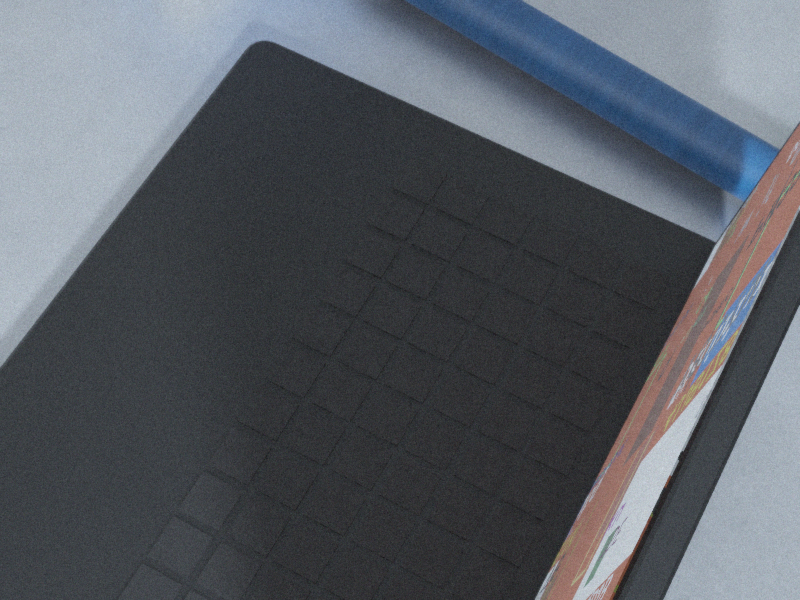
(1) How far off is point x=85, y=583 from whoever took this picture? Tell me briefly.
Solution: Maybe 18.6 inches.
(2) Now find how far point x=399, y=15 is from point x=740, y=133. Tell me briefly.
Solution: Looks like 6.1 inches.
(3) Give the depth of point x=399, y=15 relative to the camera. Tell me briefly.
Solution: Maybe 24.1 inches.
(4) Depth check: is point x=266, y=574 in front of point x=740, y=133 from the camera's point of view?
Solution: yes
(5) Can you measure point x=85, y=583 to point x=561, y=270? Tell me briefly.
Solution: Best guess: 8.1 inches.
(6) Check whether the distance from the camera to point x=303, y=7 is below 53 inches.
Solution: yes
